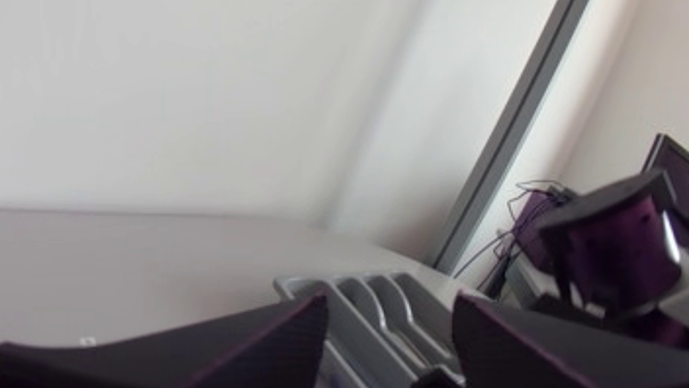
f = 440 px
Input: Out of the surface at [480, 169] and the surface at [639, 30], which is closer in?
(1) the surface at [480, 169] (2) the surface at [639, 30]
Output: 1
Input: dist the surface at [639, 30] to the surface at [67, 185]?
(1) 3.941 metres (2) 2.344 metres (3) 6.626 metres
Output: 2
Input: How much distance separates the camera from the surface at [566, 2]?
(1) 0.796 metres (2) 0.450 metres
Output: 1
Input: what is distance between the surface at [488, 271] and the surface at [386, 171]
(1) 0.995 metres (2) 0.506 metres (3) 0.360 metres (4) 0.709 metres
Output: 4
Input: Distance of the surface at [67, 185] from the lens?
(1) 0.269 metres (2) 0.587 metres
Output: 2
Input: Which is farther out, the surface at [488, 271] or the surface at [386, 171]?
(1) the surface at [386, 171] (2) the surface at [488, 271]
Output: 2
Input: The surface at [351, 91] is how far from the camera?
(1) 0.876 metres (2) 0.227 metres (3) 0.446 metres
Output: 1
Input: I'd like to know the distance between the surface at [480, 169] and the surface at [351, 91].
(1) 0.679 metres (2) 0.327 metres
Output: 2
